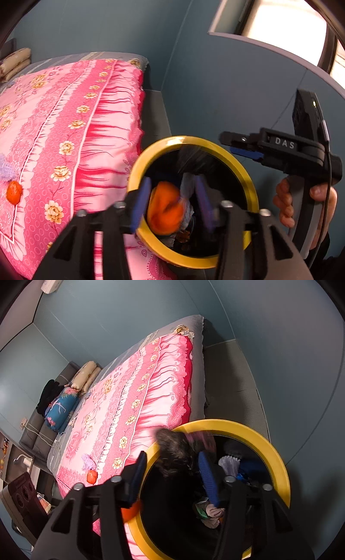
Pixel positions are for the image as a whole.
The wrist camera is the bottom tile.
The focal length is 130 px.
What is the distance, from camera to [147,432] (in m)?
0.39

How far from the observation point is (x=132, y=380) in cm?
67.7

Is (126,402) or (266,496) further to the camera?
(126,402)

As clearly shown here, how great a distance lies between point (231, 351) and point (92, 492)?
4.878ft

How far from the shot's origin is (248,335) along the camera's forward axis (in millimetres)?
548

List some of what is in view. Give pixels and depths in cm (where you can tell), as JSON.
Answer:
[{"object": "floor strip", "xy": [232, 376], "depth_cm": 97.2}, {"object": "crumpled black bag", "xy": [179, 452]}]

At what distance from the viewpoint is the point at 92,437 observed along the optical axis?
63.9cm

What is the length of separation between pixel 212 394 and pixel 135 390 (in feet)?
2.03

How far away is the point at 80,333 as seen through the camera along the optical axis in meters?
1.36

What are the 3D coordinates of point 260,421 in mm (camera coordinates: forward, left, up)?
(668, -519, -11)

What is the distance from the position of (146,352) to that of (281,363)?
30.50 inches

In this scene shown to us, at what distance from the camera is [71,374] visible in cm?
186.2

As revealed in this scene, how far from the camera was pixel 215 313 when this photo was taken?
3.422 ft

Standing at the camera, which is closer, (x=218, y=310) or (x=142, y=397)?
(x=142, y=397)

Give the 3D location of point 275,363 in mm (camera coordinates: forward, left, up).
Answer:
(314, -338, 191)

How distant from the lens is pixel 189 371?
505 mm

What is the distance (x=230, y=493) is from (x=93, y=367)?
236.7 centimetres
